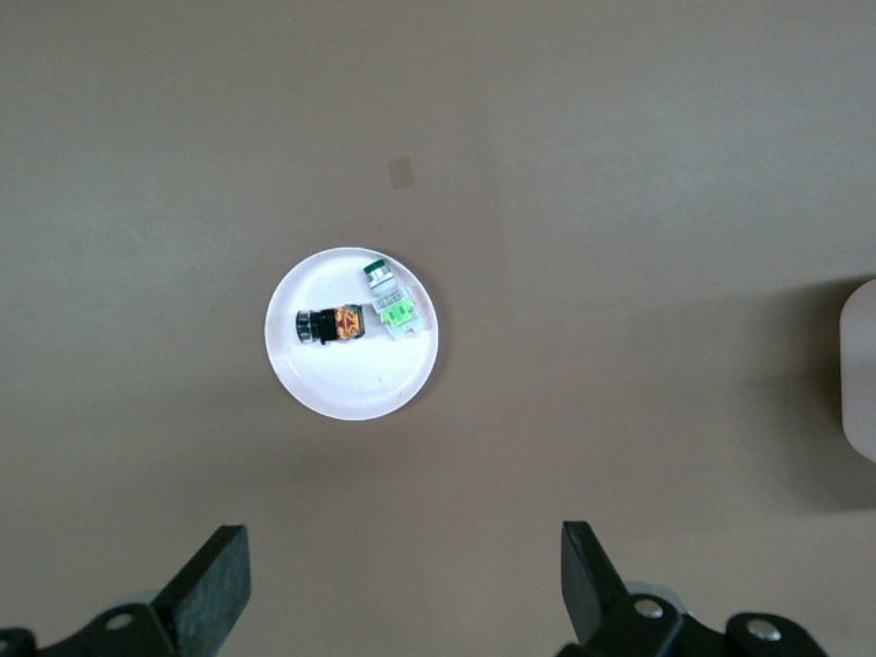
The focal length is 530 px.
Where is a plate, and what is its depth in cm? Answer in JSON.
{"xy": [366, 377], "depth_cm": 58.2}
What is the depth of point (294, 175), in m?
0.557
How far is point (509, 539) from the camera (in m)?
0.601
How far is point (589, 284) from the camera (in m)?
0.559
